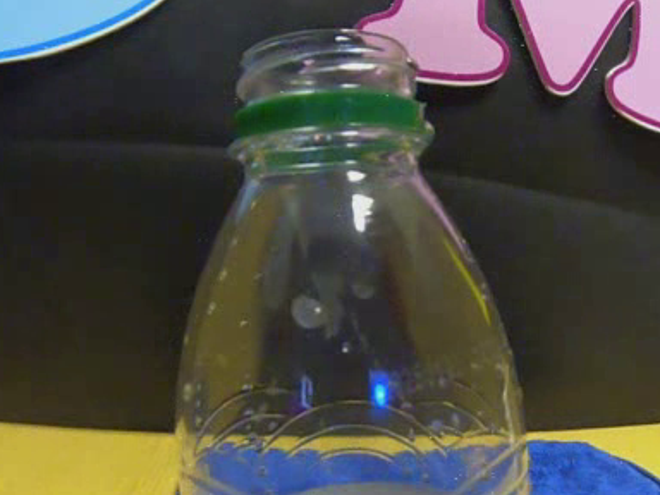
> How far away from the viewer does the spot at <514, 88> sit? Reply in plain English.
The estimated depth of the spot at <514, 88> from the camera is 37.8 centimeters.
> Need the farther of the spot at <78, 256> and the spot at <543, 413> from the camera. Reply in plain English.
From the camera's viewpoint, the farther of the spot at <78, 256> and the spot at <543, 413> is the spot at <543, 413>.
> Which one is deeper in the image, the spot at <287, 325> or the spot at <583, 207>? Reply in plain English.
When the spot at <583, 207> and the spot at <287, 325> are compared by camera distance, the farther is the spot at <583, 207>.
> For this image, is the spot at <81, 85> less than 15 centimeters away from the camera?
no
> How far away does the spot at <176, 341> sit from the point where this was shot? Reply in plain English.
From the look of it, the spot at <176, 341> is 40.3 centimeters from the camera.
